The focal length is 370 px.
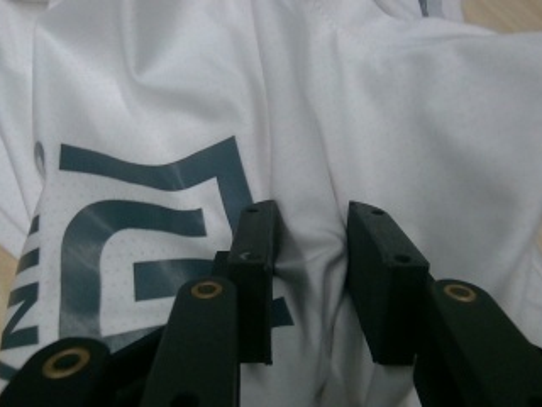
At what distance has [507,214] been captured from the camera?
9.8 cm

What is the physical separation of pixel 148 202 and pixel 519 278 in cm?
10.6

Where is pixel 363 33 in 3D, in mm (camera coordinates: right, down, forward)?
(32, -59, 127)

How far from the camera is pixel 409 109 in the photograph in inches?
4.49

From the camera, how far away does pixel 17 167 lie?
0.123m

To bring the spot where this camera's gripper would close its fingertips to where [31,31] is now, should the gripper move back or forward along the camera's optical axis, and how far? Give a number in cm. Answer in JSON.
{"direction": "forward", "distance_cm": 3.4}

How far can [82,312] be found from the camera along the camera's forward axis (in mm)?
98

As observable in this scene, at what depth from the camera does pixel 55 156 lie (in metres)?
0.119

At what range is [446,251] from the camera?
0.100 metres

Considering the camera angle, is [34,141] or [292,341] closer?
[292,341]

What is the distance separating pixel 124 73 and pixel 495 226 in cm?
12.7

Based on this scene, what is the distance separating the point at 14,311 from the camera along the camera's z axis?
0.327ft

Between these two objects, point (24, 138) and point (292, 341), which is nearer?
point (292, 341)

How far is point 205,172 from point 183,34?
5.9 centimetres

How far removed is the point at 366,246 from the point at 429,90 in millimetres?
59

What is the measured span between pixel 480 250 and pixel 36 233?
0.126 meters

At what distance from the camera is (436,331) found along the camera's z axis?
63 millimetres

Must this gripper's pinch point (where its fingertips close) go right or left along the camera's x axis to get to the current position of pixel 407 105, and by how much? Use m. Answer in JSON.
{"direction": "right", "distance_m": 0.033}

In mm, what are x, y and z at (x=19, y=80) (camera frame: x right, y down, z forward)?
(-95, -46, 138)

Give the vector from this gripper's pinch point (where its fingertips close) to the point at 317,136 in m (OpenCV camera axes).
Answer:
(0.005, -0.029, 0.002)

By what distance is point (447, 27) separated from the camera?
0.127 meters

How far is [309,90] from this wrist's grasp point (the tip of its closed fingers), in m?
0.047

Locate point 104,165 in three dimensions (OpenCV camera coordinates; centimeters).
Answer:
(-5.4, -1.2, 11.9)

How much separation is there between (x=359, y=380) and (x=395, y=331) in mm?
24
